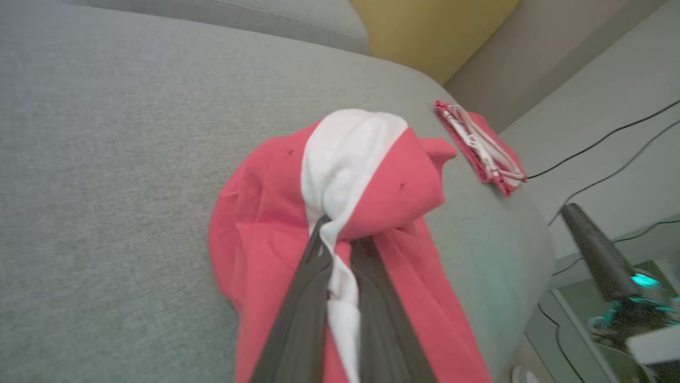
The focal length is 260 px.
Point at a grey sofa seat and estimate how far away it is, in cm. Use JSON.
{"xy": [140, 109], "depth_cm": 17.8}
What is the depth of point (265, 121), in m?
0.23
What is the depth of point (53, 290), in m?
0.11
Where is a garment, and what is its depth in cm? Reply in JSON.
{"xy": [490, 155], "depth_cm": 40.3}
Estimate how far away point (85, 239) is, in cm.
12.7
